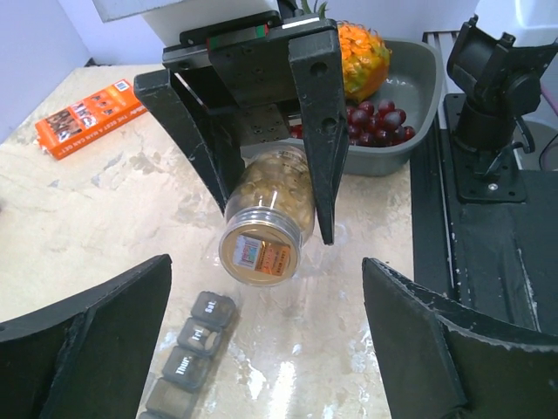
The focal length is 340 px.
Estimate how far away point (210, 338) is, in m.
0.324
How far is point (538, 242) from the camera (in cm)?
34.3
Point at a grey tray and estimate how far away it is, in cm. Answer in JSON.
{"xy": [413, 83], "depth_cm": 52.0}
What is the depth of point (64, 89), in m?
0.700
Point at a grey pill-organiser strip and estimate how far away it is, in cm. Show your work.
Pixel: (173, 397)
Edge pixels: (171, 352), (209, 370)
Span in the image = √((209 − 171)² + (370 − 352)²) = 42 px
Real span ≈ 3.9 cm
Depth = focal length × real span / span in the image = 340 × 3.9 / 42 = 31.6 cm
